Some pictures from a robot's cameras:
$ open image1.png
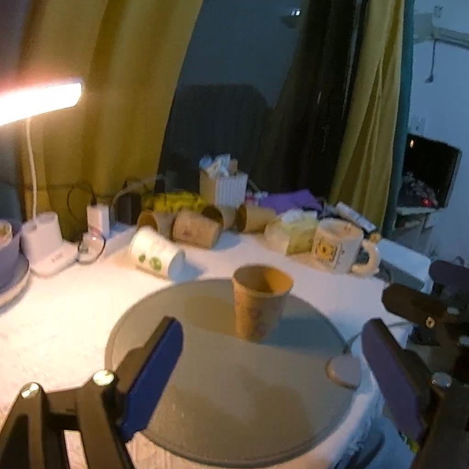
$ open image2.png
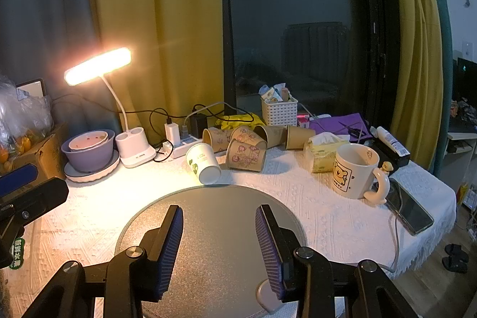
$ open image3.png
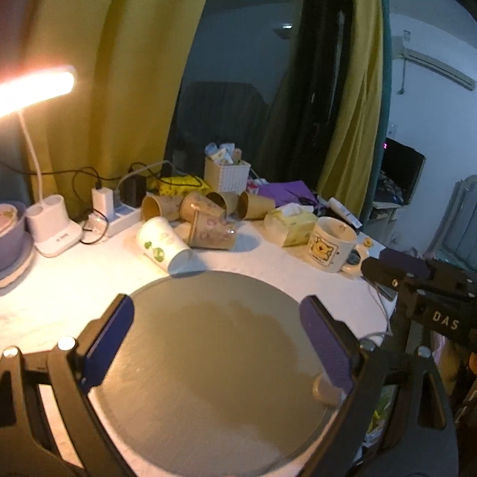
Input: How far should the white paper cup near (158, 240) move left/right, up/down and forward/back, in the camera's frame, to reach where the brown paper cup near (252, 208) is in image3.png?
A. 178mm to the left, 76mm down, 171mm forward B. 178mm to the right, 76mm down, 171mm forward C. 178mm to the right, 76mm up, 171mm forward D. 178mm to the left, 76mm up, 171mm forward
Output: C
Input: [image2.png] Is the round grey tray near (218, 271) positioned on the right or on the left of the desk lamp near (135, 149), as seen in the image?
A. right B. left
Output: A
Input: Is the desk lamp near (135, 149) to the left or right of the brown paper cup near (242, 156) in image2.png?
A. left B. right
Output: A
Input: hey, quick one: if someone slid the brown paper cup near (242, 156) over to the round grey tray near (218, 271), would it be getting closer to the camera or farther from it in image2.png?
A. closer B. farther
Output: A
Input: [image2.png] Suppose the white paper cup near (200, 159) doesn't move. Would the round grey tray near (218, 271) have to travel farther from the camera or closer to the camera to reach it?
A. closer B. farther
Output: B
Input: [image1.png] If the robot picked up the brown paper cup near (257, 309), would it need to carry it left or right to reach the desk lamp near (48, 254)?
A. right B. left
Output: B
